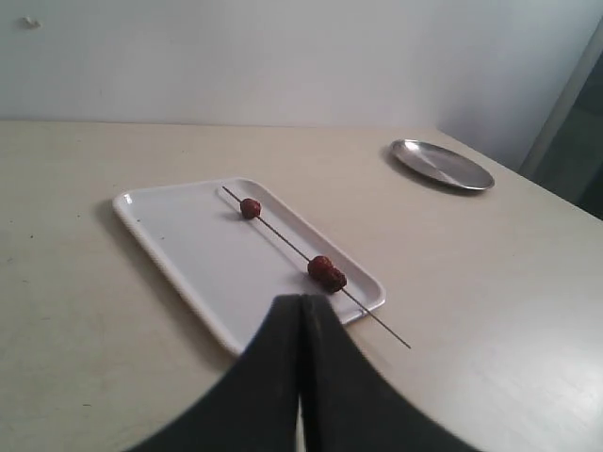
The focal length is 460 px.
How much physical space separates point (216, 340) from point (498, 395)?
0.800 feet

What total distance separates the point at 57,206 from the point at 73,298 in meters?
0.140

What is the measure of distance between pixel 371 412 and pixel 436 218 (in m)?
0.635

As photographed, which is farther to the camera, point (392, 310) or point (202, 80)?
point (202, 80)

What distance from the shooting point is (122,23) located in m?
0.609

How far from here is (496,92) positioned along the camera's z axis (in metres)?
1.206

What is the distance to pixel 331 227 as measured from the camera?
22.62 inches

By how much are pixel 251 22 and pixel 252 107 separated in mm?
145

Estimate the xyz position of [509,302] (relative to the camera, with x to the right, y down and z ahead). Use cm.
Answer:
(23.8, 11.1, 53.1)

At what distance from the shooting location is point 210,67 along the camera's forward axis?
2.344 feet

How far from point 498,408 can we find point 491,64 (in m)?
0.946

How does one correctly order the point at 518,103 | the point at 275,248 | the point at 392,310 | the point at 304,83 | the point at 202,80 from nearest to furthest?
the point at 392,310, the point at 275,248, the point at 202,80, the point at 304,83, the point at 518,103

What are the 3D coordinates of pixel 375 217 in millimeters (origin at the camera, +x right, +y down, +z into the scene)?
(103, 17, 631)

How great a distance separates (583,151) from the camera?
1654 millimetres

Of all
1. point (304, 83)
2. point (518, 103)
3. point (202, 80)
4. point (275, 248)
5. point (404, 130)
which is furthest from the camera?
point (518, 103)

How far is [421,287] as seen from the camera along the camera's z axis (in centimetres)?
51.1

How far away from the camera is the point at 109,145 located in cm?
61.5

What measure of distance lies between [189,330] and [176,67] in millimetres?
447

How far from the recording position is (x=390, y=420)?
0.216 ft

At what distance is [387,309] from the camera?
46.2 cm

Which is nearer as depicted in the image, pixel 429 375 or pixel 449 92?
pixel 429 375

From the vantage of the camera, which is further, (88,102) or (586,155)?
(586,155)

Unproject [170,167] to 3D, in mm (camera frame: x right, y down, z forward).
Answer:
(-169, -49, 605)
